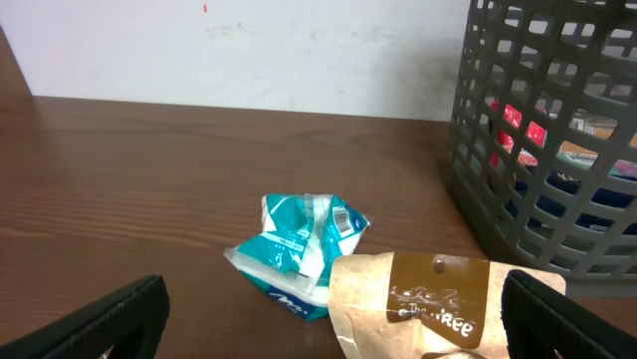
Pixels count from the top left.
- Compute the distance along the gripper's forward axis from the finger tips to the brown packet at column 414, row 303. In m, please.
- 0.095 m
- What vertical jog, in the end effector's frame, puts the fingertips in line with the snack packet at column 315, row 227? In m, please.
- 0.082 m down
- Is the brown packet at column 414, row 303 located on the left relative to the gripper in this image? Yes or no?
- No
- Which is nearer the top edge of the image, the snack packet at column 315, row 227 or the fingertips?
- The snack packet at column 315, row 227
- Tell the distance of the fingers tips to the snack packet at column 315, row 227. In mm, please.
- 175 mm
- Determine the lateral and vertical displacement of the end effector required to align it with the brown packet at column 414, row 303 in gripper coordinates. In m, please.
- 0.067 m to the right; 0.106 m down
